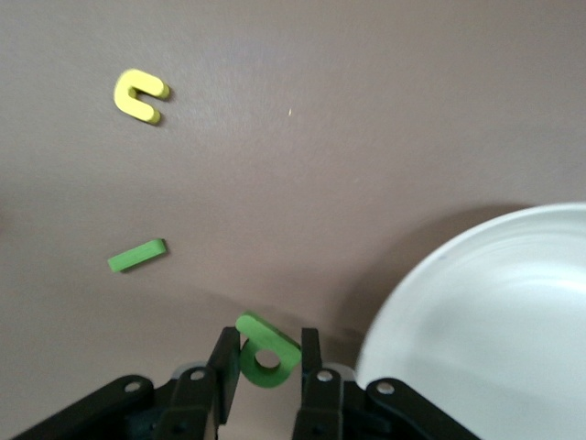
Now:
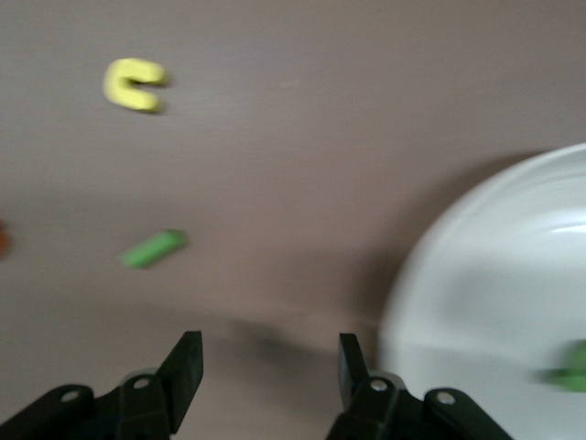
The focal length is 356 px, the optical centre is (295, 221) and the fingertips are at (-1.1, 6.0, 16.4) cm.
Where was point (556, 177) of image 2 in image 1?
[526, 231]
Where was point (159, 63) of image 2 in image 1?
[164, 77]
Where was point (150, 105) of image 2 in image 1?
[152, 117]
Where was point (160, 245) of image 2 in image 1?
[145, 252]
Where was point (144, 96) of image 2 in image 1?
[146, 107]
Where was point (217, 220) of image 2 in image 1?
[204, 233]
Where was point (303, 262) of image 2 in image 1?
[288, 280]
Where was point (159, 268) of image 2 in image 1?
[142, 273]
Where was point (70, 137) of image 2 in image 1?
[71, 138]
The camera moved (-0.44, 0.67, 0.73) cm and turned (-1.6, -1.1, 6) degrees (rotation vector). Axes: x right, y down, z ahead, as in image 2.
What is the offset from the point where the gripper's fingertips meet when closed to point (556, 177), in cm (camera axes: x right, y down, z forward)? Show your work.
Match in image 1: (526, 231)
Lens distortion: small
Corrected for the turn = (526, 231) rotated by (1.6, 1.1, -6) degrees = (535, 196)
Shift in x = 535 - 556 = -21 px
Pixels from centre = 535 - 295 = 240 px
Depth = (focal length * move right - pixels from centre * move ahead) / shift = (356 * (-0.44) - 240 * 0.73) / (-21) = (-156.64 - 175.2) / (-21) = -331.84 / (-21) = 15.8 cm
Right of the camera: about 11.8 cm
Down from the camera: about -2.0 cm
Offset = (right, down, depth) - fingertips = (11.8, -2.0, 15.8) - (-1.1, 6.0, 16.4) = (12.9, -8.0, -0.6) cm
Between the fingers? no
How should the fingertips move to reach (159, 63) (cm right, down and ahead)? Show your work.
Match in image 1: (164, 77)
Lens distortion: small
Corrected for the turn = (164, 77) rotated by (1.6, 1.1, -6) degrees = (155, 81)
Shift in y = 81 - 63 = 18 px
Pixels from centre = 81 - 221 = -140 px
Depth = (focal length * move down - pixels from centre * move ahead) / shift = (356 * 0.67 - (-140) * 0.73) / 18 = (238.52 - (-102.2)) / 18 = 340.72 / 18 = 18.9 cm
Right of the camera = (x - centre x) * depth / focal length = (159 - 295) * 18.9 / 356 = -7.2 cm
Down from the camera = (y - centre y) * depth / focal length = (63 - 221) * 18.9 / 356 = -8.4 cm
Offset = (right, down, depth) - fingertips = (-7.2, -8.4, 18.9) - (-1.1, 6.0, 16.4) = (-6.1, -14.4, 2.5) cm
Between the fingers? no
